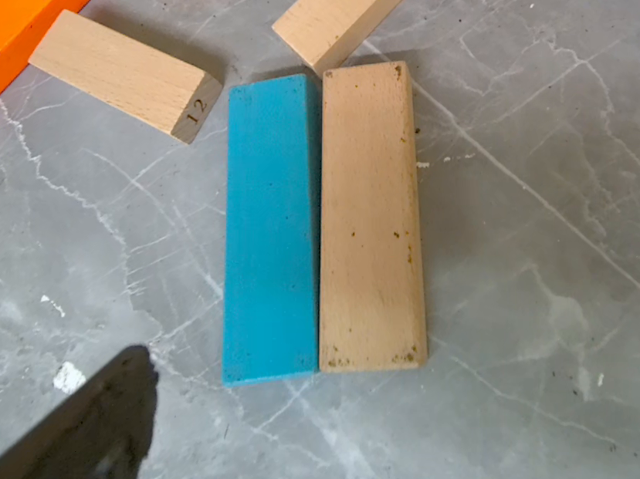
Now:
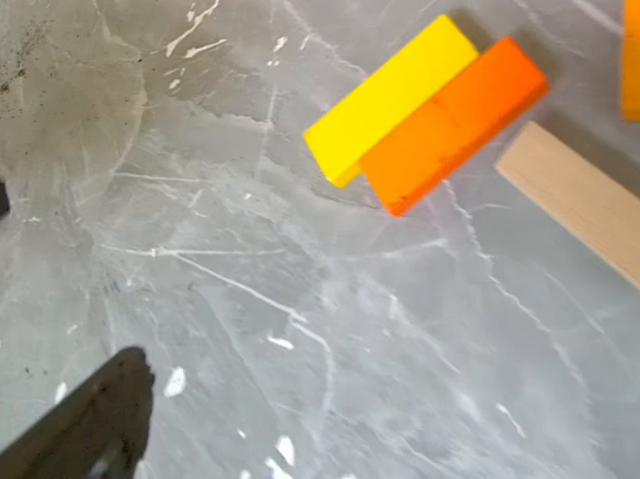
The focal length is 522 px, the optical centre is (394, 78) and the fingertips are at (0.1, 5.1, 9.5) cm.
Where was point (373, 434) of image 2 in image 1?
out of view
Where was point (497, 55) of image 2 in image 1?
out of view
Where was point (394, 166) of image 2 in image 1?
out of view
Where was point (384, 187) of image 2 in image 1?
out of view
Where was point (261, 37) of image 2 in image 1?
out of view
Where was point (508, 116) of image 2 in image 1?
[49, 14]
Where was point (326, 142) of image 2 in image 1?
out of view
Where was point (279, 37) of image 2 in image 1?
out of view
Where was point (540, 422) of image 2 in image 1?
[81, 295]
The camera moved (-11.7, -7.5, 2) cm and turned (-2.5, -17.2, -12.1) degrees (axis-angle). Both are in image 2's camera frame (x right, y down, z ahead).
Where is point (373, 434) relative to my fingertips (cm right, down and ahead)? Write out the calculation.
Same point in image 1: out of view, so can't triangulate
Depth by eye ≈ 21.0 cm
Right of the camera ≈ -0.9 cm
Down from the camera ≈ 13.4 cm
From the fingertips = (right, down, depth) - fingertips = (-0.9, 13.4, 21.0) - (0.1, 5.1, 9.5) = (-1.0, 8.3, 11.5) cm
Between the fingers? no
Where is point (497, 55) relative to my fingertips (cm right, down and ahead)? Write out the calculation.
Same point in image 1: out of view, so can't triangulate
Depth by eye ≈ 23.7 cm
Right of the camera = (x - centre x) · depth / focal length = (497 - 394) · 23.7 / 522 = 4.7 cm
Down from the camera = (y - centre y) · depth / focal length = (55 - 78) · 23.7 / 522 = -1.0 cm
From the fingertips = (right, down, depth) - fingertips = (4.7, -1.0, 23.7) - (0.1, 5.1, 9.5) = (4.6, -6.1, 14.2) cm
Between the fingers? no
